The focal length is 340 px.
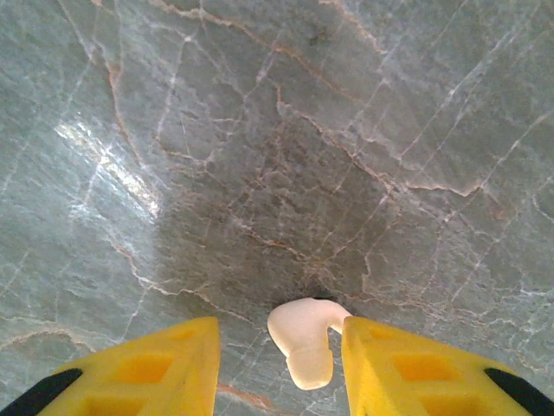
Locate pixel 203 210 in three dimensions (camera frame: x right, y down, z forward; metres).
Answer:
(-0.019, 0.001, 0.085)

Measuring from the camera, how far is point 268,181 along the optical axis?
3.25 inches

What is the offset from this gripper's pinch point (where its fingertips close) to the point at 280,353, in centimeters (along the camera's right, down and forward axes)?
(0.0, 1.1, 1.2)

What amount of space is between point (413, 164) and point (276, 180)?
0.110 feet

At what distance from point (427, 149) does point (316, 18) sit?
0.129 ft

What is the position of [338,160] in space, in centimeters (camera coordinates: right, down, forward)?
(1.4, -1.1, 8.1)

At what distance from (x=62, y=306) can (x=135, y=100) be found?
6.4 centimetres

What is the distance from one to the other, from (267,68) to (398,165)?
0.126 feet

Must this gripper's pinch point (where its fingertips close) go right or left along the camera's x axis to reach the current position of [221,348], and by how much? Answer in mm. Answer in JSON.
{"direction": "left", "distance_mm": 19}

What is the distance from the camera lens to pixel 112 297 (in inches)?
3.73

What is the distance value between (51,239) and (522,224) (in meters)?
0.12

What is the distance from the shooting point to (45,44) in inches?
2.71

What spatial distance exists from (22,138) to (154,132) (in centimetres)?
3.0

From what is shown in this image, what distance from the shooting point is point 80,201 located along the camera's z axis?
3.26 inches

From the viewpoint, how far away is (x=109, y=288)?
9.3 cm

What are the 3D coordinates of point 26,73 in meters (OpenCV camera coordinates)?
(-0.054, -0.028, 0.071)

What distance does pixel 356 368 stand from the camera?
3.12 inches

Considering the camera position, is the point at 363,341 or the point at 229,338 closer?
the point at 363,341

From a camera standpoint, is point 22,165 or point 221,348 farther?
point 221,348

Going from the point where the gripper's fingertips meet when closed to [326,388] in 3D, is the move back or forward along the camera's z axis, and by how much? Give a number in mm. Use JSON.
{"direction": "forward", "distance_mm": 20}

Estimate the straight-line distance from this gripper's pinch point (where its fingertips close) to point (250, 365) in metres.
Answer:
0.02

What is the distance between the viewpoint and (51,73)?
0.07 metres

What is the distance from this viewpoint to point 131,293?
0.309ft

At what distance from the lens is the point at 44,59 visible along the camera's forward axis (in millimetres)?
70

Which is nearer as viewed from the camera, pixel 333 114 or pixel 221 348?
pixel 333 114
